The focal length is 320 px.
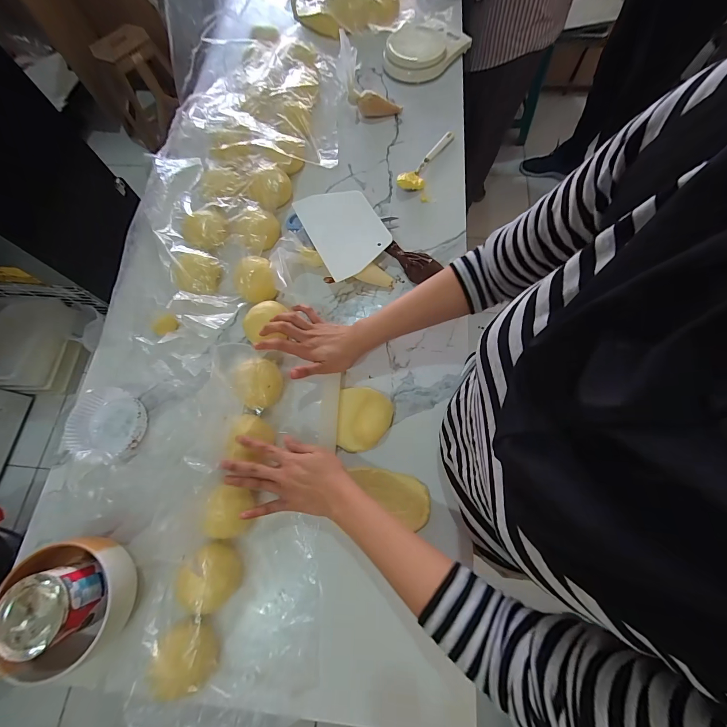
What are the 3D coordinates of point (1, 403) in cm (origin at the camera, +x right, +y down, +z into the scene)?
(-137.1, 15.1, 121.9)

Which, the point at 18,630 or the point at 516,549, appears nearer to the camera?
the point at 516,549

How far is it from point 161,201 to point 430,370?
0.53 meters

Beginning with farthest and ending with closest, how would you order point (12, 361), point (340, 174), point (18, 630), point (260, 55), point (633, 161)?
point (12, 361), point (260, 55), point (340, 174), point (18, 630), point (633, 161)

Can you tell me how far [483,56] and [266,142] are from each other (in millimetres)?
750

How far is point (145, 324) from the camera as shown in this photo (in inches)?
20.21

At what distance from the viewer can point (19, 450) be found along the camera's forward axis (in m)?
1.25

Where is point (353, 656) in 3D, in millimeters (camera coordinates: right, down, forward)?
(-12, 341, 375)

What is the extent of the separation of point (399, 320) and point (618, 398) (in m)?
0.31

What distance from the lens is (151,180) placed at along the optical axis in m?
0.56

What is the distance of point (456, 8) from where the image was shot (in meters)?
0.81

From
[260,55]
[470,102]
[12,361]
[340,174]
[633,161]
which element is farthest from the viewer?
[12,361]

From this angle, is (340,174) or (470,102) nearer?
(340,174)

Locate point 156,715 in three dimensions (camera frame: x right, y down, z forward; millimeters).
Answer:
(-207, 351, 321)

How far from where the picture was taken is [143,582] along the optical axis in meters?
0.41

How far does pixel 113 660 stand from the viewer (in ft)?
1.22

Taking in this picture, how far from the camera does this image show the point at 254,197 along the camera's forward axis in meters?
0.56

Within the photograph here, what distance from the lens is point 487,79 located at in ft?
3.12

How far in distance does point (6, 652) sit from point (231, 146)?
0.74m

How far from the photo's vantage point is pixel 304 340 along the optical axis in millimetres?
458

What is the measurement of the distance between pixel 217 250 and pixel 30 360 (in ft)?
3.81

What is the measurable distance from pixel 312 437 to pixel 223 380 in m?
0.15

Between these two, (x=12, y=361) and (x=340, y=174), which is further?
(x=12, y=361)
